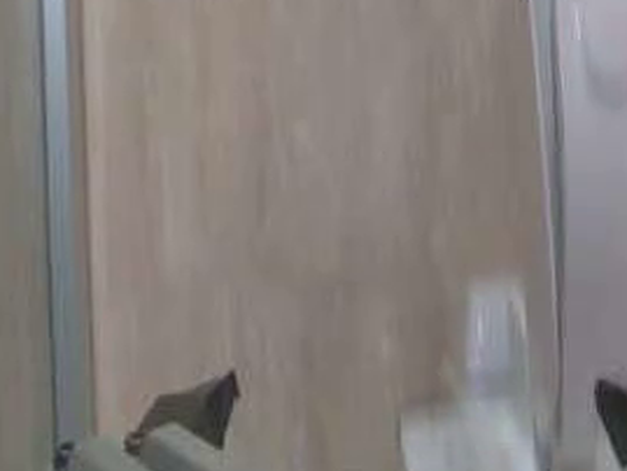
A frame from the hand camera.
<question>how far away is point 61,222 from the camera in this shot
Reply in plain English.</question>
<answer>Point 61,222 appears at a camera distance of 76.5 centimeters.</answer>
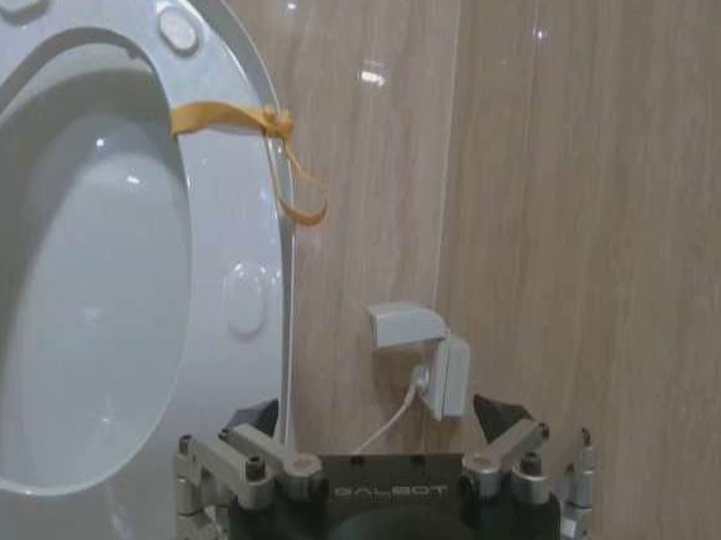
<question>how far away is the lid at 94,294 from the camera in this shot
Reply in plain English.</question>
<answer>The lid at 94,294 appears at a camera distance of 39.3 centimeters.</answer>
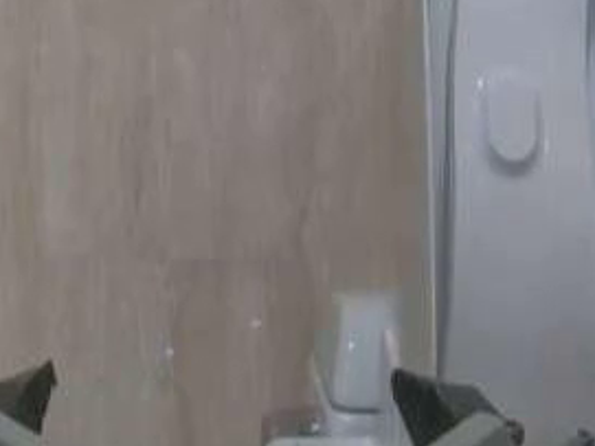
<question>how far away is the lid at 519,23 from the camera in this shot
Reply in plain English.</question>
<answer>The lid at 519,23 appears at a camera distance of 43.6 centimeters.</answer>
